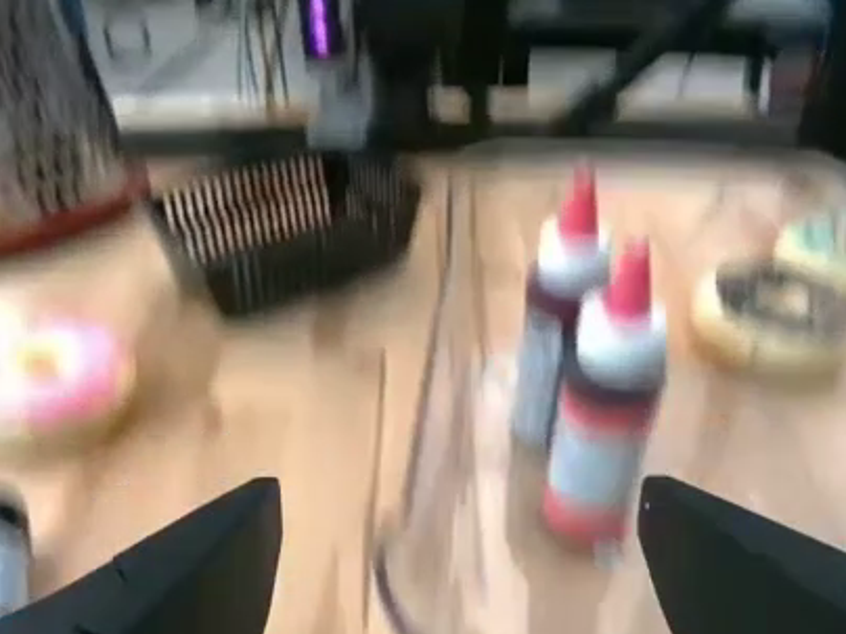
What direction should the gripper shift laterally to get farther from the black basket at (294, 210)?
=> right
Can you tell me which way the gripper should slide sideways to line up with the bottle at (572, 264)?
=> right
If the gripper picked up the black basket at (294, 210), would it bring it closer to the camera or farther from the camera to place it at the bottle at (572, 264)?
=> closer
